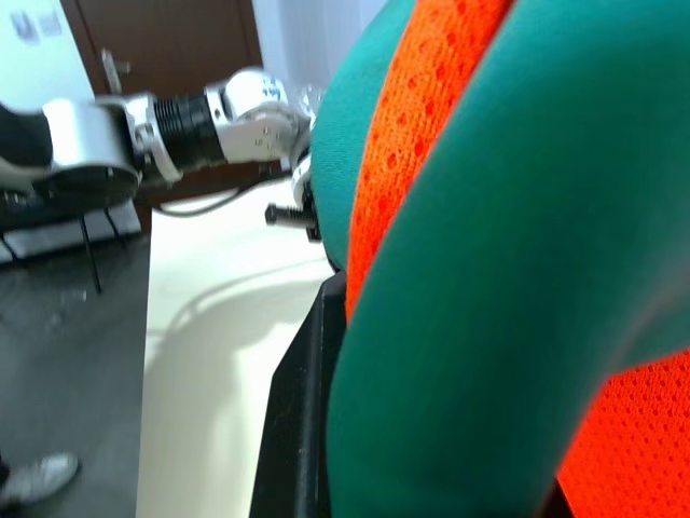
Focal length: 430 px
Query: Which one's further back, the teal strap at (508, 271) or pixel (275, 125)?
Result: Pixel (275, 125).
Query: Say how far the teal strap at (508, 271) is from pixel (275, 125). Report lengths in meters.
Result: 0.311 m.
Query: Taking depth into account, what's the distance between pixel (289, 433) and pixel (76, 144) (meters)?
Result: 0.307 m.
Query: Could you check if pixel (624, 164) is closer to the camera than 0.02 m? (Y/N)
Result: N.
